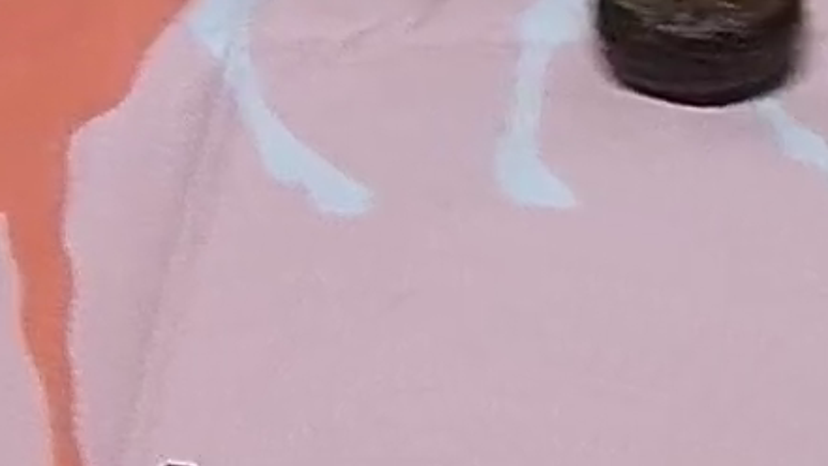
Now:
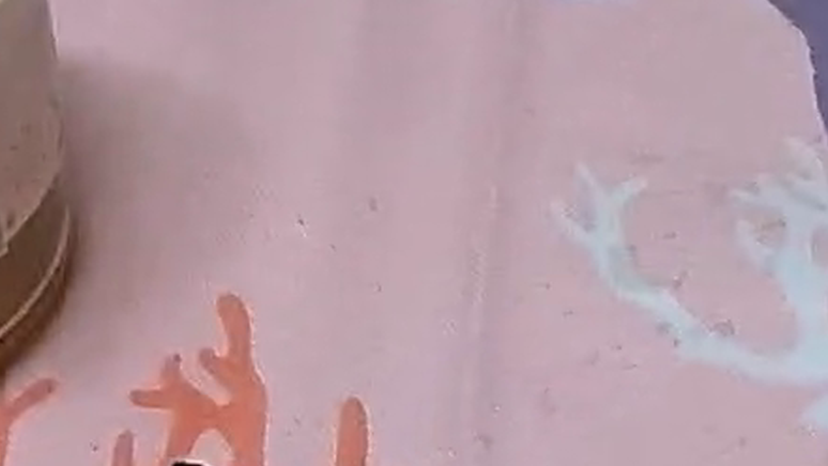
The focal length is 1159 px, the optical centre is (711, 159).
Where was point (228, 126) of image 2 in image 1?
out of view
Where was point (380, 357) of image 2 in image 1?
out of view
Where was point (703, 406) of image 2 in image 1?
out of view
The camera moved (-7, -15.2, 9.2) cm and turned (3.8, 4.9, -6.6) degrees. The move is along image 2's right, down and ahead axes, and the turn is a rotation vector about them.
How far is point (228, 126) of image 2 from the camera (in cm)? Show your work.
Same point in image 1: out of view, so can't triangulate
Depth: about 23.1 cm
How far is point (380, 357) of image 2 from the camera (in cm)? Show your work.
Same point in image 1: out of view, so can't triangulate
Depth: about 20.0 cm
